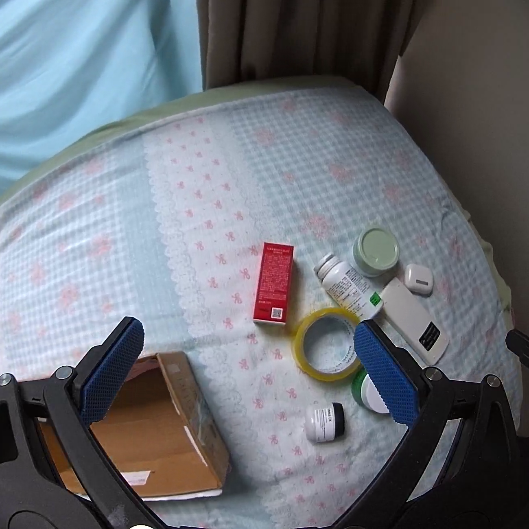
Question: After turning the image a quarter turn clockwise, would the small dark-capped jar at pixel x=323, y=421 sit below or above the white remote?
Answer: Above.

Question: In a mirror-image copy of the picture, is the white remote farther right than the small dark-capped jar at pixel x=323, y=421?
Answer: No.

